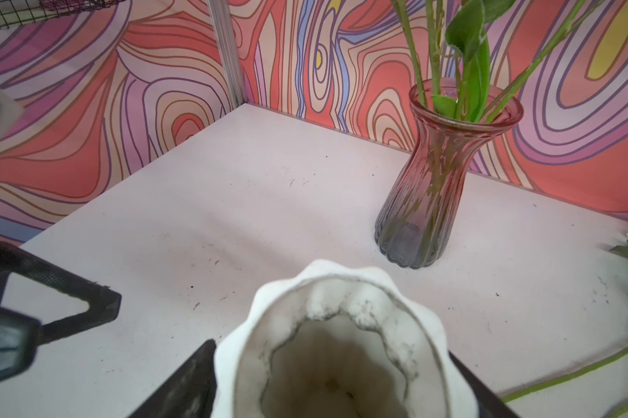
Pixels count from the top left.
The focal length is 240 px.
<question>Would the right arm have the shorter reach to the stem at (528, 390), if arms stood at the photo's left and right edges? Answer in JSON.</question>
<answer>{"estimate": "yes"}</answer>
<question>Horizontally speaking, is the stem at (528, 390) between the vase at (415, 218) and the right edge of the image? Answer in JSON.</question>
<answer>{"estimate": "yes"}</answer>
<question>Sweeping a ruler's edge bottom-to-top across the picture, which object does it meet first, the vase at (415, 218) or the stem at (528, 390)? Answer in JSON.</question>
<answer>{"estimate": "the stem"}</answer>
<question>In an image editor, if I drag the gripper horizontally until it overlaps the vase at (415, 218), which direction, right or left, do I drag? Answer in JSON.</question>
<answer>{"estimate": "right"}</answer>
